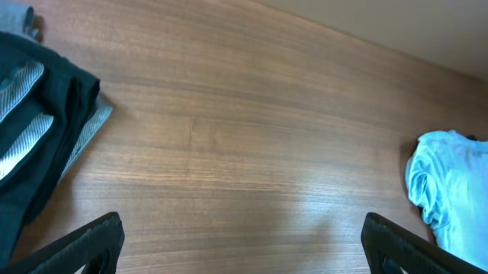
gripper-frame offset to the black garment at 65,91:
6.9 inches to the left / 0.3 inches up / 6.5 inches forward
